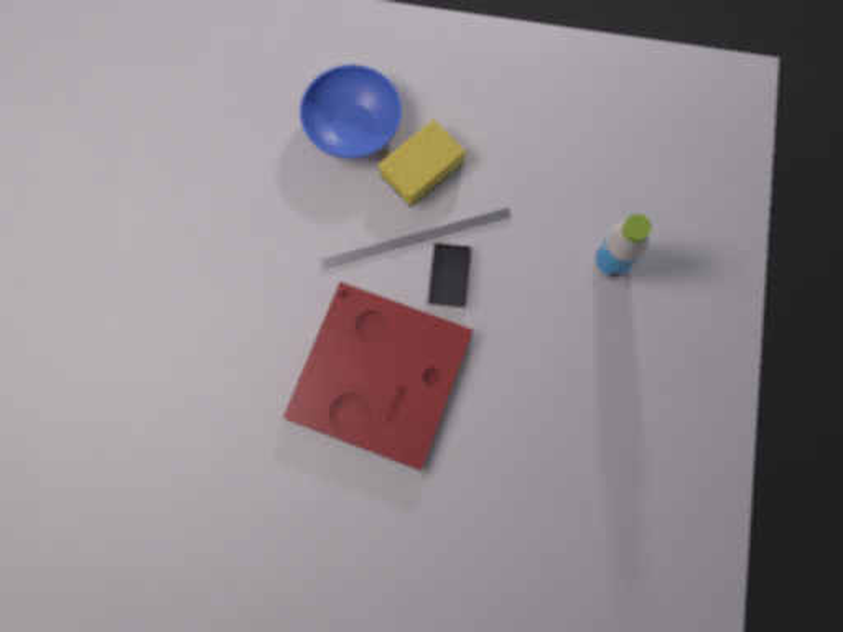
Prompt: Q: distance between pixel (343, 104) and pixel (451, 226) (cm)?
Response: 22.5

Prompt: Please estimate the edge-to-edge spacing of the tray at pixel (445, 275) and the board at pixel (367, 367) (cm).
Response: 1.4

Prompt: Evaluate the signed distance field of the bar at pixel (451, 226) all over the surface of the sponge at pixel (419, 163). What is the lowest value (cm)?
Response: 3.7

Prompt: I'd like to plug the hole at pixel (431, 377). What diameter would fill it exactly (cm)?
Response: 2.3

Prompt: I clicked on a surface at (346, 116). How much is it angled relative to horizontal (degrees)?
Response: 1

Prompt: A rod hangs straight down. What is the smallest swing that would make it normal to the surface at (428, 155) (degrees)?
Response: 0

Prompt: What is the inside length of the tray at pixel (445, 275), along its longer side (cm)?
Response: 7.4

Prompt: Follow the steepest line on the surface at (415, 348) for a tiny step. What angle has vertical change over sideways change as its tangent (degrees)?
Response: 0

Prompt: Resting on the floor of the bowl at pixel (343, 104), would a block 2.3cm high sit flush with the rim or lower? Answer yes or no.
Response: Yes

